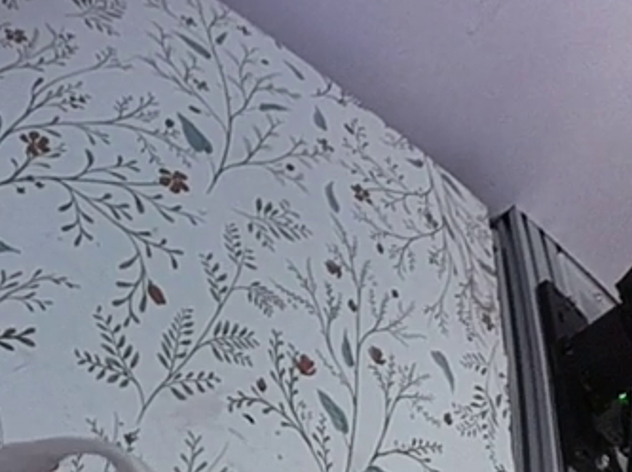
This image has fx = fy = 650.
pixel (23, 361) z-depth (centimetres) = 21
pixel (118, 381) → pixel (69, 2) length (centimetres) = 27
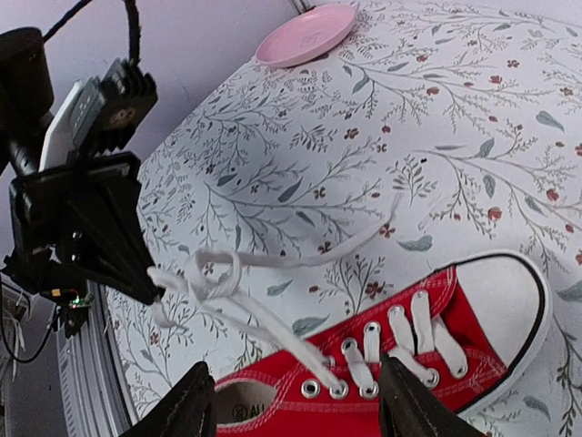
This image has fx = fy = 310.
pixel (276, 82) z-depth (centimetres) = 47
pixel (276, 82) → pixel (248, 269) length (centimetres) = 32
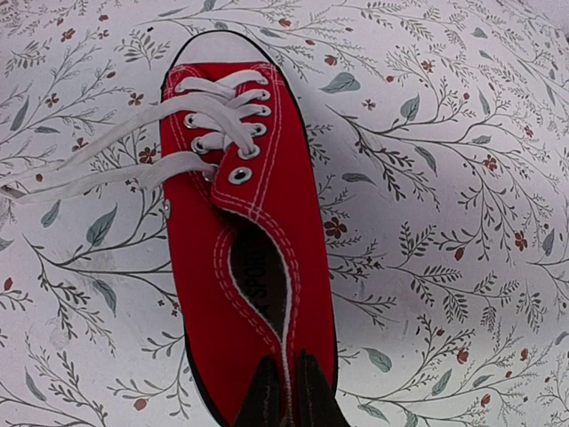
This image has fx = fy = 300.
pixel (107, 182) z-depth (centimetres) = 18
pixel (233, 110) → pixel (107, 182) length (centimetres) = 11
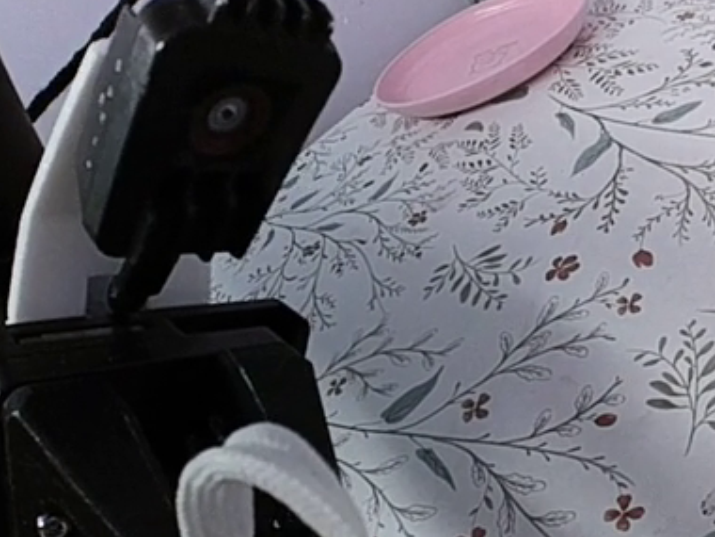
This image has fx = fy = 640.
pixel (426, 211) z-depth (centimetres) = 39
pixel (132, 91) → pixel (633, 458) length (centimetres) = 18
